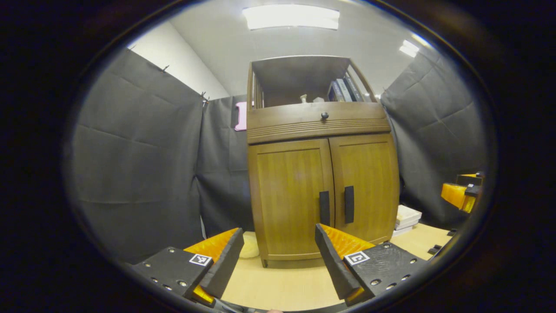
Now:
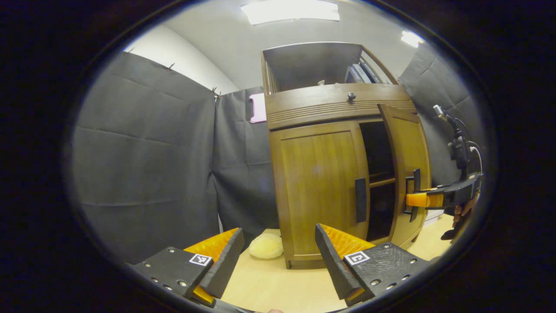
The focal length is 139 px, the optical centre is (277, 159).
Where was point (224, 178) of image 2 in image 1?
[207, 182]
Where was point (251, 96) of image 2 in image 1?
[237, 104]
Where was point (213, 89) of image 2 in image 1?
[203, 94]
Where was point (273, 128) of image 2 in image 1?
[251, 142]
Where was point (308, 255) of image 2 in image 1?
[280, 255]
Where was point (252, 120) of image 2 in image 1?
[236, 127]
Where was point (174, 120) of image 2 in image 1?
[163, 123]
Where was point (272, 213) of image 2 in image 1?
[249, 217]
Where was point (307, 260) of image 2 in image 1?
[279, 259]
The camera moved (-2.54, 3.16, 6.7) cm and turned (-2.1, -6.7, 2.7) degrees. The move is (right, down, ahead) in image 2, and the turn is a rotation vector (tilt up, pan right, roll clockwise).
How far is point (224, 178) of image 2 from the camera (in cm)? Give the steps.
Same point in image 1: (207, 182)
Lens distortion: too large to triangulate
Estimated depth ~ 106.6 cm
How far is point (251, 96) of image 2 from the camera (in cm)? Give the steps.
Same point in image 1: (237, 104)
Lens distortion: too large to triangulate
Estimated depth ~ 121.5 cm
